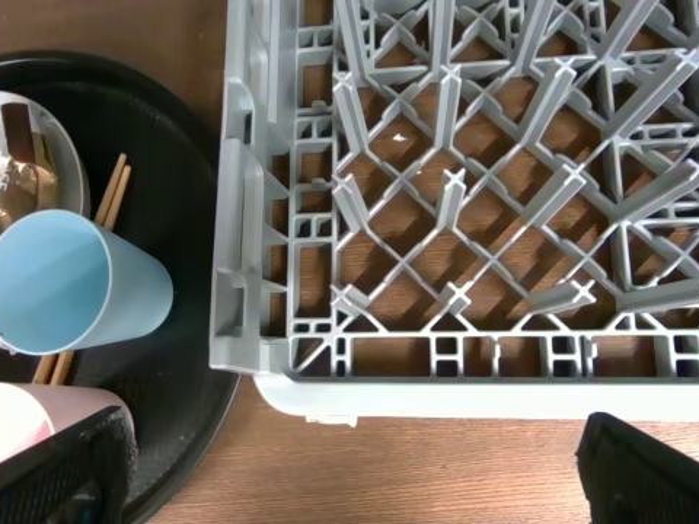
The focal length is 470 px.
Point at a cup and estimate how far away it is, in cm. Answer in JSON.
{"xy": [74, 288], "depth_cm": 30.0}
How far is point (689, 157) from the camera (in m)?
0.29
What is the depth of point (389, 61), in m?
0.32
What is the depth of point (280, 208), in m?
0.31
